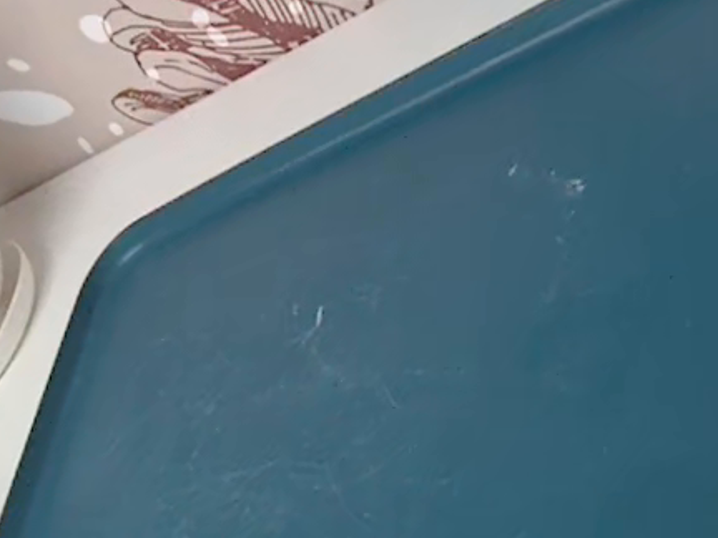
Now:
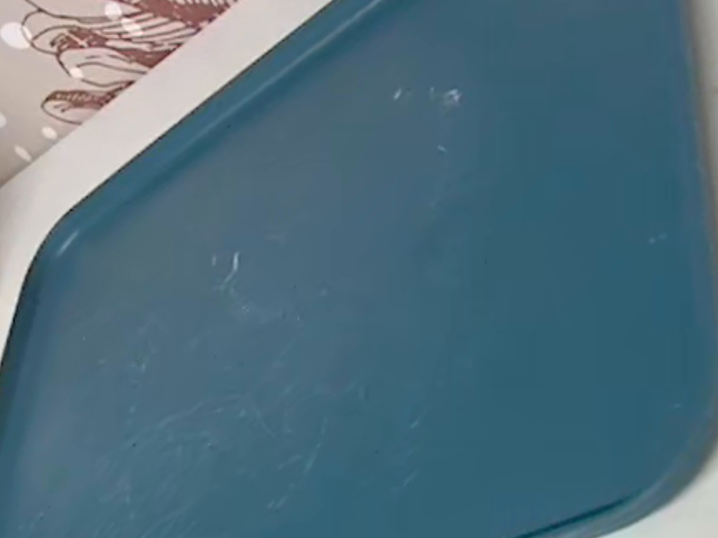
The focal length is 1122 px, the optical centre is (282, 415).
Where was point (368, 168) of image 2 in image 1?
[474, 244]
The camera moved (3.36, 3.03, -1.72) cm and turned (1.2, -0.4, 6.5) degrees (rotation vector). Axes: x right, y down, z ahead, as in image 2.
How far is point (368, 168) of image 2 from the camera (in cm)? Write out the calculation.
Same point in image 1: (474, 244)
Lens distortion: small, but non-square pixels can throw off triangulation
Estimated depth ≈ 42.3 cm
